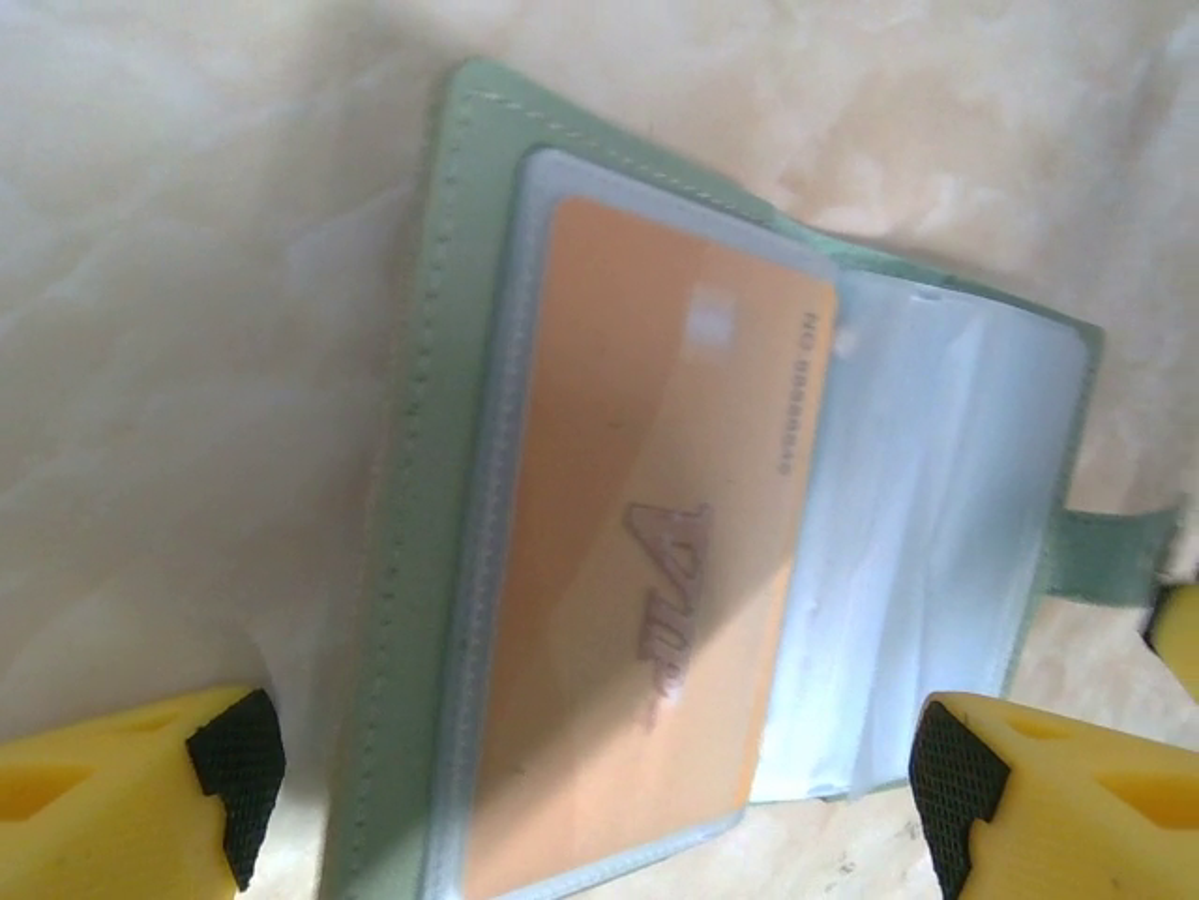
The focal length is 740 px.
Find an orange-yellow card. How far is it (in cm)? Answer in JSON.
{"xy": [680, 345], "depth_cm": 9.5}
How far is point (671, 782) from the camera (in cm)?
10.9
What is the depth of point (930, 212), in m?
0.14
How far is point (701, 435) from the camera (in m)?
0.10
